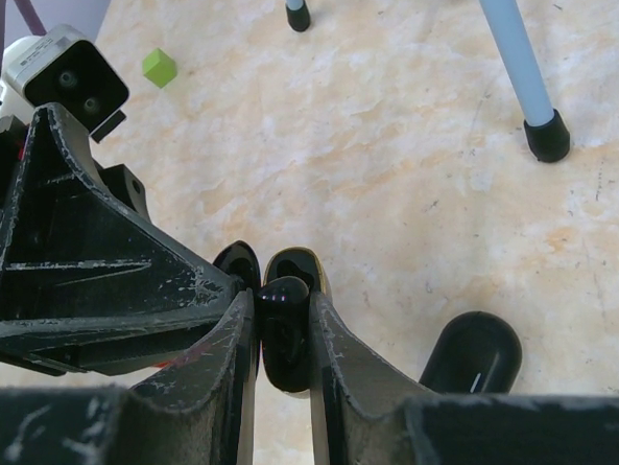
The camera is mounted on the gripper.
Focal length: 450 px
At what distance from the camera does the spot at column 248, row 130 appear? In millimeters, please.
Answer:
about 396 millimeters
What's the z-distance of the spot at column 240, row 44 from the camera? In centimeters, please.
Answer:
about 44.8 centimeters
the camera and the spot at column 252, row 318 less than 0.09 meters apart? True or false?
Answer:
false
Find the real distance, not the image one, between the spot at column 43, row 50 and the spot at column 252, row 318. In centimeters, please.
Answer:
about 17.6 centimeters
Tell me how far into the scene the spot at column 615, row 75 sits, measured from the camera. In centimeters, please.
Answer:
about 25.0 centimeters
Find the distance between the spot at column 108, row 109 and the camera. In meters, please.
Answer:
about 0.237 meters
